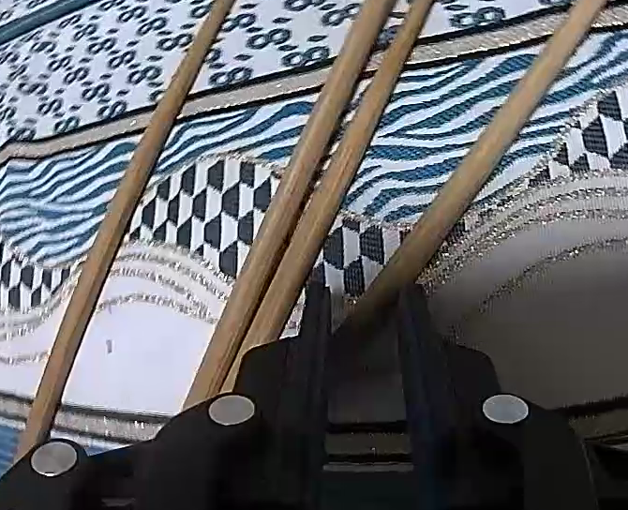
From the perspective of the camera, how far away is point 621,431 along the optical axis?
10.7 centimetres

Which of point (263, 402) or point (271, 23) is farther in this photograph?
point (271, 23)

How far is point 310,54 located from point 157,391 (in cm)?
10.7

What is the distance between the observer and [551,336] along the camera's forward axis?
0.386 feet

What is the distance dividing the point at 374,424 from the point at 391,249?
0.137 feet

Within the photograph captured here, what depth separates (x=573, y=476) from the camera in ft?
0.22

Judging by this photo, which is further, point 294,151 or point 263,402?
point 294,151

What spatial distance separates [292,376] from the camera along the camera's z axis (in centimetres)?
9.5

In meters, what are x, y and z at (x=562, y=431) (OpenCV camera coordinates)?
(0.035, 0.027, 0.076)

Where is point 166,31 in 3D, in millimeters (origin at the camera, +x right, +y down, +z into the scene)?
(-54, -77, 189)

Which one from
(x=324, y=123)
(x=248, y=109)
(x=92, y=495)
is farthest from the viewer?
(x=248, y=109)

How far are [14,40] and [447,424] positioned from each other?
0.829ft

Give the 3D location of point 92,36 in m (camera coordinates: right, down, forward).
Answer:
(-0.091, -0.084, 0.208)

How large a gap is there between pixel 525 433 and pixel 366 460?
6.0cm

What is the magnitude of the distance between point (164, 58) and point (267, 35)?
41mm

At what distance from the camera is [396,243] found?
0.450 ft

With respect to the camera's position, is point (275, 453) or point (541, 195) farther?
point (541, 195)

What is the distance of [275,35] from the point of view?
0.551 feet

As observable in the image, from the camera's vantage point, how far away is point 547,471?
6.9 cm

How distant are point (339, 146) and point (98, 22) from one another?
0.13 m

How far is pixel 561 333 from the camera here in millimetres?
117

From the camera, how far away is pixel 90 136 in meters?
0.19

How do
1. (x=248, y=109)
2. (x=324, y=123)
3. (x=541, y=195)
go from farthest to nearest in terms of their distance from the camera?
(x=248, y=109), (x=324, y=123), (x=541, y=195)
